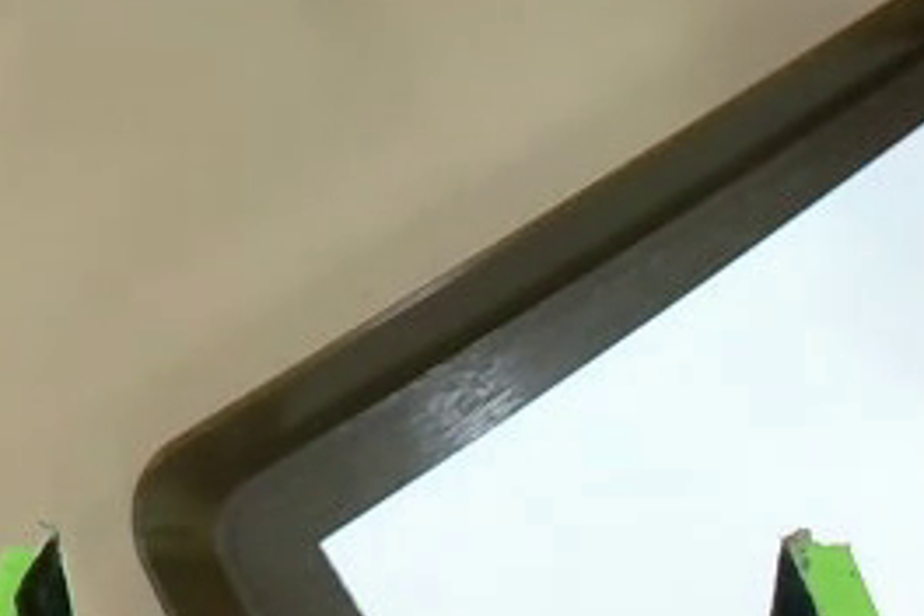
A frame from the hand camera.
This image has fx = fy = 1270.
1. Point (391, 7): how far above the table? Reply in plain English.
Relative to the table, the height of point (391, 7) is 0.0 centimetres.
